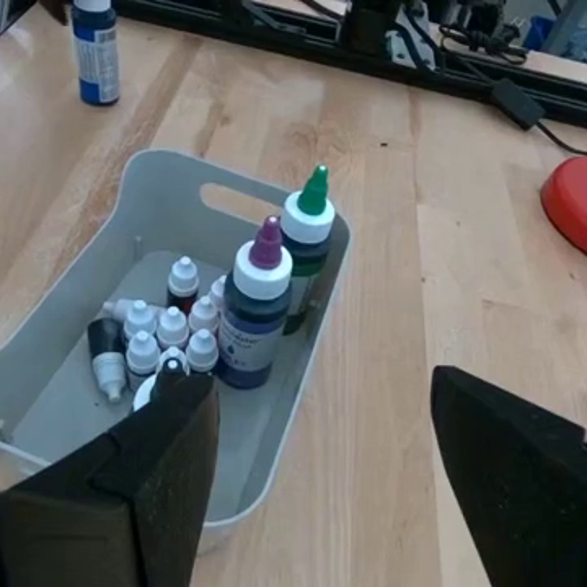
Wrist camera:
greater camera distance (the purple bottle near x=258, y=291, the cap near x=185, y=269) - the cap
the blue bottle near x=98, y=83 to the green-tipped bottle near x=308, y=214 dist - 0.280m
estimated depth of the blue bottle near x=98, y=83 - 0.445m
estimated depth of the green-tipped bottle near x=308, y=214 - 0.270m
